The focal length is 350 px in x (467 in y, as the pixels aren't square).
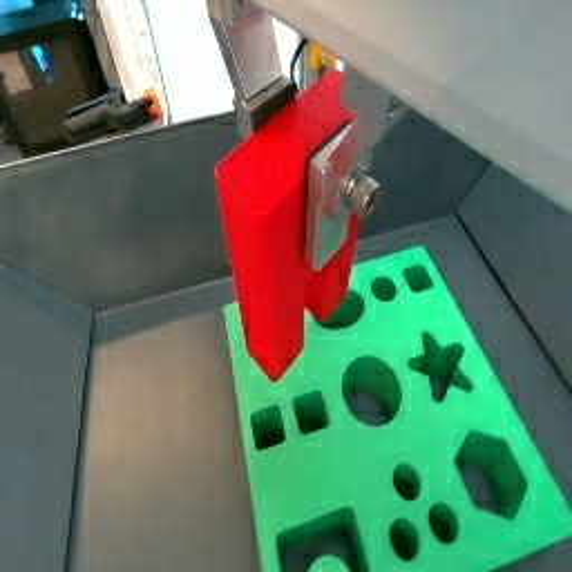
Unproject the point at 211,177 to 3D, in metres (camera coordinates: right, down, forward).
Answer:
(-0.077, -0.091, 0.392)

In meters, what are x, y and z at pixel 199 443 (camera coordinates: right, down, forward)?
(-0.079, 0.118, 0.346)

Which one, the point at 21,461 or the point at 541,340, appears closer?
the point at 21,461

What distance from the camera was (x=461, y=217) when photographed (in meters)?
0.476

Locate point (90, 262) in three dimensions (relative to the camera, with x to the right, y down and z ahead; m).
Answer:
(-0.219, -0.020, 0.402)

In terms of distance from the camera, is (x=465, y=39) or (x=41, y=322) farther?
(x=41, y=322)

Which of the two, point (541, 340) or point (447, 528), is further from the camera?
point (541, 340)

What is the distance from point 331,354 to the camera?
332 millimetres

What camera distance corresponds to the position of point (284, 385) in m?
0.318

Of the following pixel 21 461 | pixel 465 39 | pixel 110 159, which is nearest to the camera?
pixel 465 39

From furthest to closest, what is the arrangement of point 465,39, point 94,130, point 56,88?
point 56,88
point 94,130
point 465,39

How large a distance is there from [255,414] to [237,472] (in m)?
0.056

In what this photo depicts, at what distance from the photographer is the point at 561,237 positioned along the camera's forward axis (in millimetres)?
379

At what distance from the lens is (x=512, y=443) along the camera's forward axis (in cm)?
28.3

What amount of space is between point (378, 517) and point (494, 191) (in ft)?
1.158

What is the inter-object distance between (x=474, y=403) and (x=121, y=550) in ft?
1.062

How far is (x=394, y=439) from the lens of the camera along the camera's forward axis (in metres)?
0.290

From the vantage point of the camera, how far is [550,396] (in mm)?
353

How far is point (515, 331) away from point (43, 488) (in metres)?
0.494

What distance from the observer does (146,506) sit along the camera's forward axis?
32.0cm

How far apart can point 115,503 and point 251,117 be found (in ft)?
1.024

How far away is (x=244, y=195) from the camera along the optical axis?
0.399 ft

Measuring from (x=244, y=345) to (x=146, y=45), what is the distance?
251 millimetres
